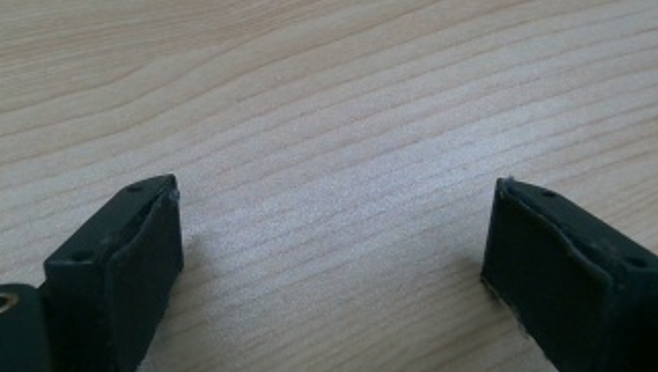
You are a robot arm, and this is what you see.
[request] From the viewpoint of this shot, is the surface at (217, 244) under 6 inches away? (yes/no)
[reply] Yes
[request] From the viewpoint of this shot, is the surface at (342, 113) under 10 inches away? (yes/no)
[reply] Yes
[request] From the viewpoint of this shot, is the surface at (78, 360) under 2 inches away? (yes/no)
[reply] No
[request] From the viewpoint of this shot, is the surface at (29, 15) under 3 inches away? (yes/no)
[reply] No
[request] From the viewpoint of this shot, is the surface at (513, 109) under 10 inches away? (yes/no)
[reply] Yes
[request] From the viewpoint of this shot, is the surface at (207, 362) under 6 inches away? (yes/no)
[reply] Yes
